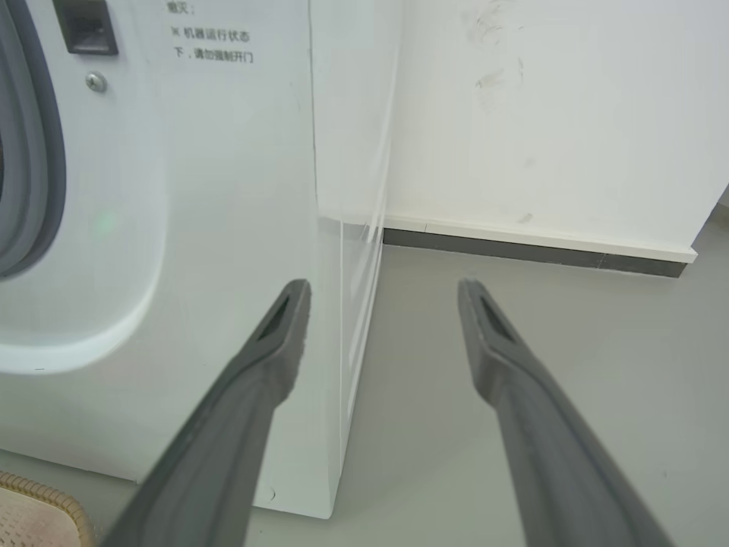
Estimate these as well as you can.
Question: So which is further, pixel (493, 349) or pixel (284, 214)?
A. pixel (493, 349)
B. pixel (284, 214)
Answer: B

Question: So which is further, pixel (285, 222) or pixel (585, 455)?
A. pixel (285, 222)
B. pixel (585, 455)
Answer: A

Question: So which is further, pixel (77, 354) or pixel (622, 405)?
A. pixel (77, 354)
B. pixel (622, 405)
Answer: B

Question: Pixel (493, 349) is how far from pixel (285, 222)?
A. 12.0 centimetres
B. 20.6 centimetres
Answer: A

Question: How far apart, point to point, are pixel (77, 354) and pixel (538, 172)?
A. 75.3 centimetres
B. 17.9 centimetres
C. 8.7 centimetres
D. 36.7 centimetres
Answer: A

Question: Let me know whether pixel (538, 172) is farther from the camera than 41 centimetres.
A. No
B. Yes
Answer: B

